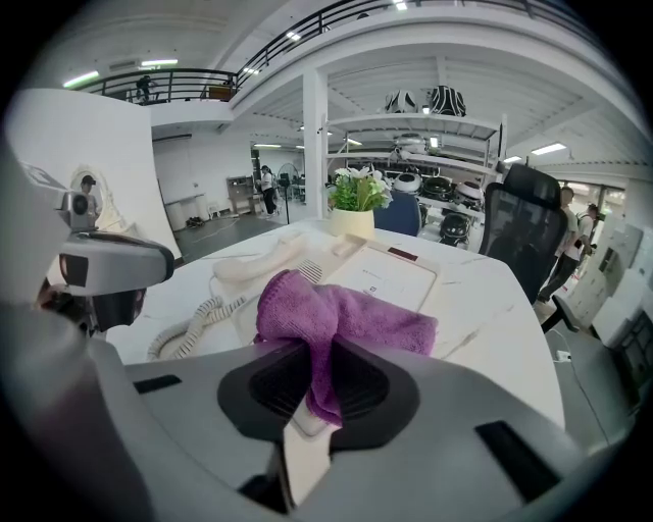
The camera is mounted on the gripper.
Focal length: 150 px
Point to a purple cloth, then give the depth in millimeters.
<341, 316>, 102 millimeters
